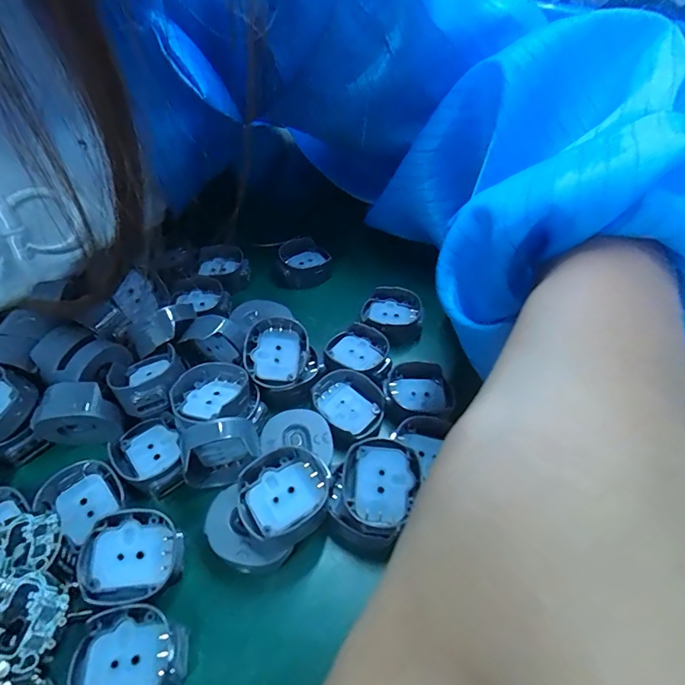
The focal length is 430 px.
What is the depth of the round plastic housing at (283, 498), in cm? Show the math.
Edges: (283, 447), (283, 547)
Real size ≈ 3.1 cm
Size in pixels = 547 - 447 = 100 px
Depth = focal length × real size / size in pixels = 430 × 3.1 / 100 = 13.3 cm
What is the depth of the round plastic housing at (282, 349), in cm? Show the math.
Edges: (243, 365), (320, 365)
Real size ≈ 3.1 cm
Size in pixels = 320 - 243 = 77 px
Depth = focal length × real size / size in pixels = 430 × 3.1 / 77 = 17.3 cm
